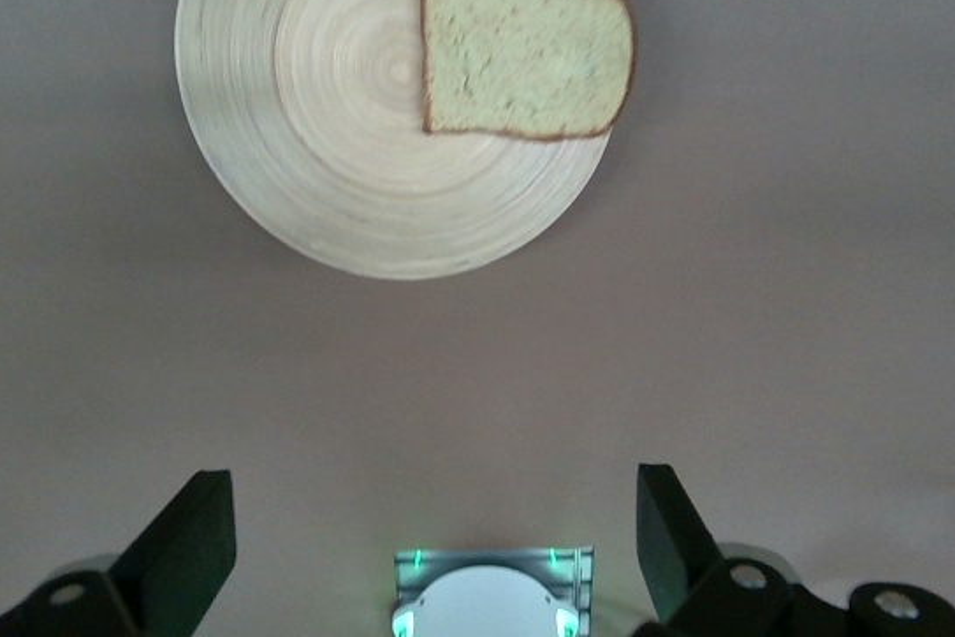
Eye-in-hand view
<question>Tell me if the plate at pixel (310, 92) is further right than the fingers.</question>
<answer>No</answer>
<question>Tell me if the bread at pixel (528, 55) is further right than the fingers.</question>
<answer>Yes</answer>
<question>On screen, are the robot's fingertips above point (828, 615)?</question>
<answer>Yes.</answer>
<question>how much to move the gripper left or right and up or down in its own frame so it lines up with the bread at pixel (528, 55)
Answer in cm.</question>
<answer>You'd move 4.0 centimeters to the right and 14.6 centimeters up.</answer>
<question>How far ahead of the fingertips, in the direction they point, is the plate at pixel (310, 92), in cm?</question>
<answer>It's 34.1 centimeters.</answer>
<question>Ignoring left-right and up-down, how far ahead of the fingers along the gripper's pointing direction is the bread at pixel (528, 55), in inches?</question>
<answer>Roughly 11.8 inches.</answer>
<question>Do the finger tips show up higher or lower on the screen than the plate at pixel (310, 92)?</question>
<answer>The finger tips are lower in the frame.</answer>
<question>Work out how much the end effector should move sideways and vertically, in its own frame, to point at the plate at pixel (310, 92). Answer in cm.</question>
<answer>The in-plane displacement from the gripper axis to the plate at pixel (310, 92) amounts to 11.5 centimeters to the left and 12.7 centimeters up.</answer>
